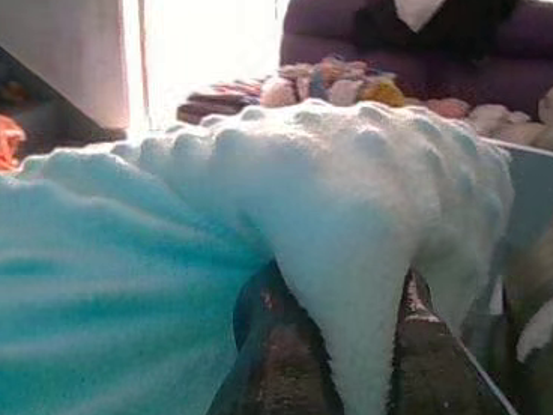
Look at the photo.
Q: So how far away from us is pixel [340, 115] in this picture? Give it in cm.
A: 13.4 cm
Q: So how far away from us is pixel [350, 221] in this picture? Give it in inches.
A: 3.1 in
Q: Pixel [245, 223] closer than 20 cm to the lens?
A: Yes
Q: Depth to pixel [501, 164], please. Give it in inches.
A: 5.9 in
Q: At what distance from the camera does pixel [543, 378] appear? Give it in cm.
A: 95.7 cm
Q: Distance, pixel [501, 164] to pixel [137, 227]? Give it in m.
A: 0.088 m
